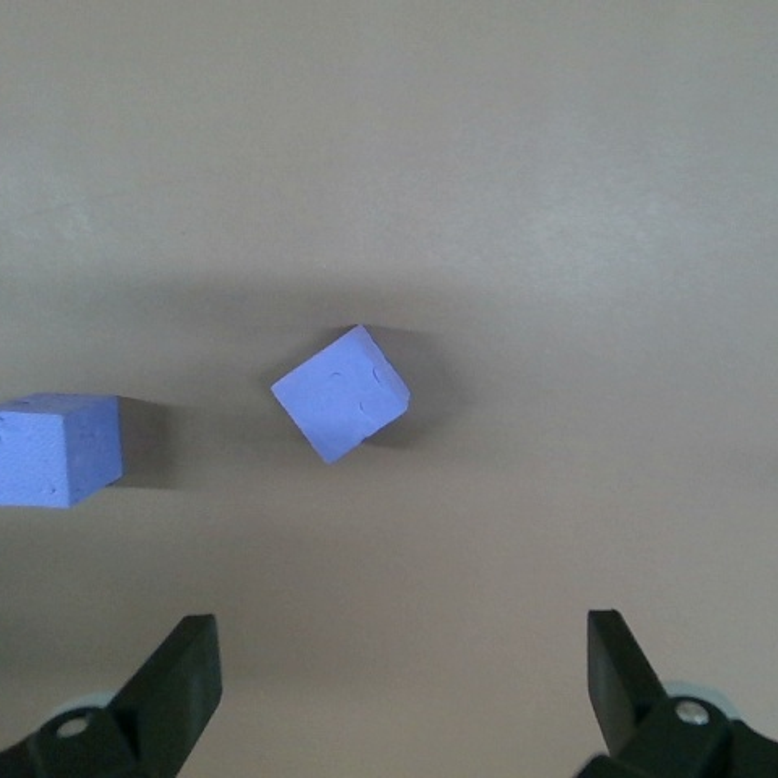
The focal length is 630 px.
Query: Side offset from my fingertips to the small matte purple foam cube @ 44,449? I need it in inches. Answer in JSON. Use signs: + is left.
Result: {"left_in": 9.1}
Query: how far forward must the claw go to be level with the small matte purple foam cube @ 44,449
I need it in inches. Answer in JSON.
Result: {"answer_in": 8.6}
